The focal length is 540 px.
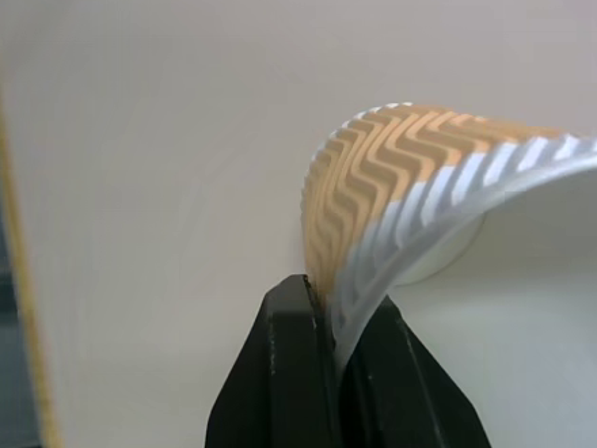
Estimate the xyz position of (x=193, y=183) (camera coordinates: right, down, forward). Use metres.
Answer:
(-0.039, -0.015, 0.197)

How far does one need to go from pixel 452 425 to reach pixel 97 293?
0.531 feet

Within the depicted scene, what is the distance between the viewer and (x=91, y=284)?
0.635 ft

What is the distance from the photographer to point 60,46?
0.177m

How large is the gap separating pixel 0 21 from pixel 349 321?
0.167 meters

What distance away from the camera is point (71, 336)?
0.640 ft

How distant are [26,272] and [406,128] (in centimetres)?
15.2

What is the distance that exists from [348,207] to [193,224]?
0.412 feet

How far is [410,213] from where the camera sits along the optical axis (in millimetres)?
69

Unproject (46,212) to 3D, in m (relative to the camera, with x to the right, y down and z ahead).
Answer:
(-0.090, -0.004, 0.186)

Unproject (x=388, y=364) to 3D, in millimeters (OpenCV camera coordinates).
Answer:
(11, 17, 65)

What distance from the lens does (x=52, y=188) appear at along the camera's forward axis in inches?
7.29

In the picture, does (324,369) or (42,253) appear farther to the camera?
(42,253)

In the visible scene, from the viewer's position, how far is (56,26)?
0.176 meters

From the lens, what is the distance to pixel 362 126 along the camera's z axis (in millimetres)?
111

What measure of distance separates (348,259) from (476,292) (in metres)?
0.059

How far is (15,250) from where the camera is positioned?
0.613 ft

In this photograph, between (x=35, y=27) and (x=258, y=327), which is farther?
(x=35, y=27)

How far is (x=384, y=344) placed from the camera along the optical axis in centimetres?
6.7

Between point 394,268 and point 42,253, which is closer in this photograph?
point 394,268

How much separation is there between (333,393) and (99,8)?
16.5 cm
